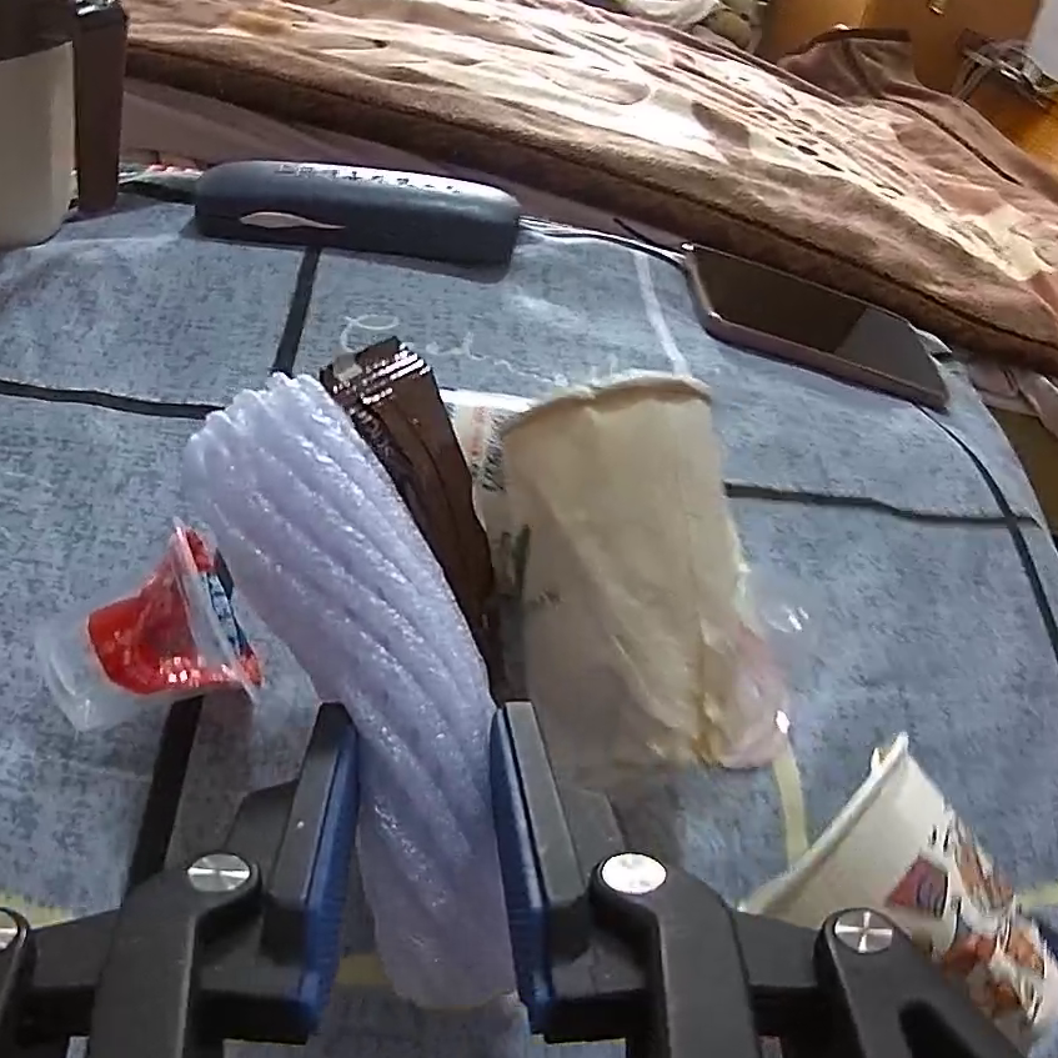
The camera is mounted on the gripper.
<question>Counting objects from the left edge of the photo, would the white ribbed foam sleeve at column 346, row 618 be counted before the phone at column 821, row 325?
A. yes B. no</question>
<answer>A. yes</answer>
<question>If the gripper were directly over the crumpled cream paper cup at column 633, row 568 but should be over the white ribbed foam sleeve at column 346, row 618, which way should it shift to correct the error, left or right?
A. right B. left</question>
<answer>B. left</answer>
<question>If this photo were printed on thin paper and viewed through the back against a light, would the crumpled cream paper cup at column 633, row 568 appear to the left or right of the phone at column 821, row 325?
A. right B. left</question>
<answer>A. right</answer>
<question>Scanning this photo from bottom to top, which do you reach first, the phone at column 821, row 325 or the white ribbed foam sleeve at column 346, row 618?
A. the white ribbed foam sleeve B. the phone</question>
<answer>A. the white ribbed foam sleeve</answer>
